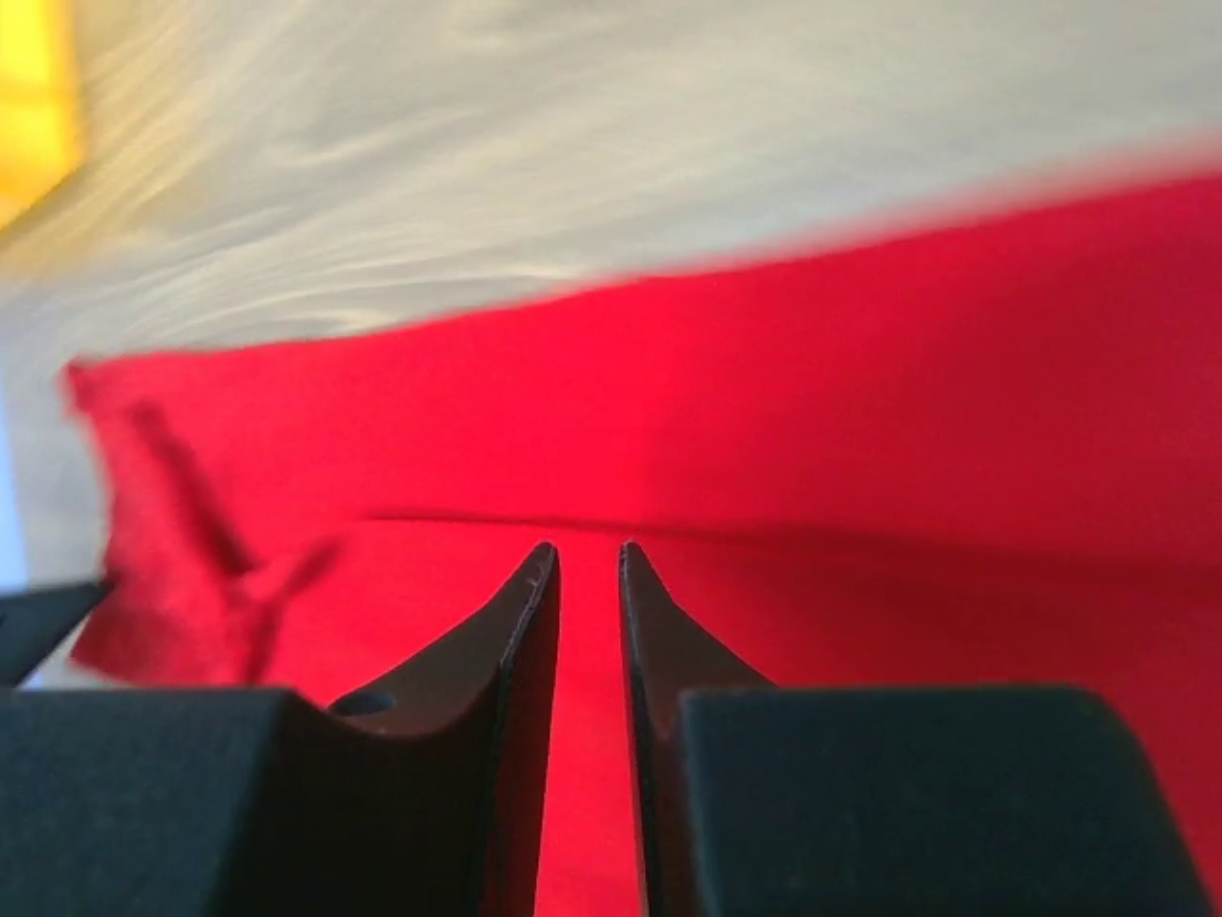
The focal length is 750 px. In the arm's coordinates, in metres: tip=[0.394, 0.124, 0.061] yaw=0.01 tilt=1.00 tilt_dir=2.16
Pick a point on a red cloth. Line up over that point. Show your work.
Red cloth: pixel (923, 457)
Where the gripper would land: (708, 530)
Offset right in the picture ≈ 0.051 m
Offset up in the picture ≈ 0.020 m
Picture right, in the arm's axes = (cos(yaw), sin(yaw)) = (cos(0.01), sin(0.01)) = (1.000, 0.010)
Picture up, in the arm's axes = (-sin(yaw), cos(yaw)) = (-0.010, 1.000)
Move = offset right × picture right + offset up × picture up = 0.051 × (1.000, 0.010) + 0.020 × (-0.010, 1.000) = (0.051, 0.021) m
Goal = tip + move = (0.394, 0.124) + (0.051, 0.021) = (0.445, 0.145) m
Length of the move = √(0.051² + 0.021²) = 0.055 m
Lined up already (within 0.02 m)? 0.055 ≥ 0.02, so no
